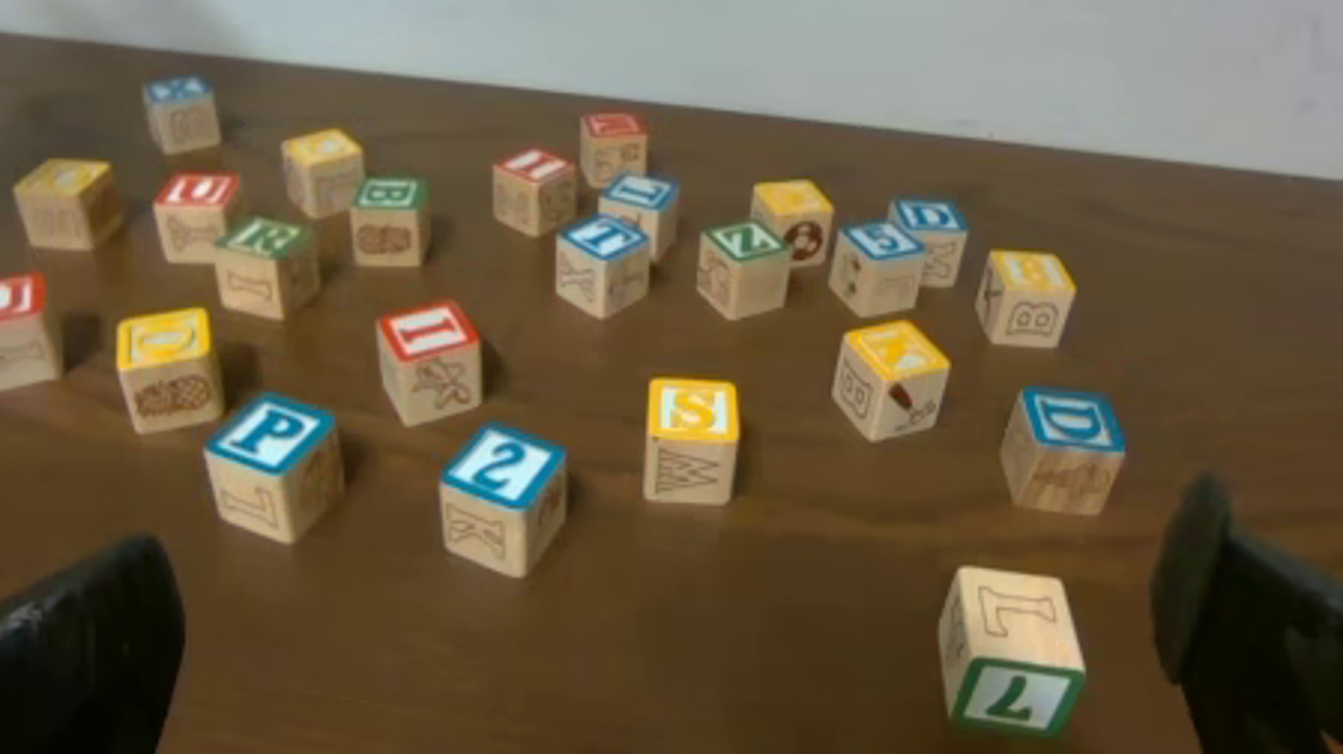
Can I get the width of the cube @ (506, 480) (centimetres)? -> 3.9
Which one is less deep in the scene, the yellow block @ (163, 336) or the cube @ (506, 480)? -> cube
What's the straight distance from the cube @ (506, 480) over to the yellow block @ (163, 336) (centimetres)? -> 14.4
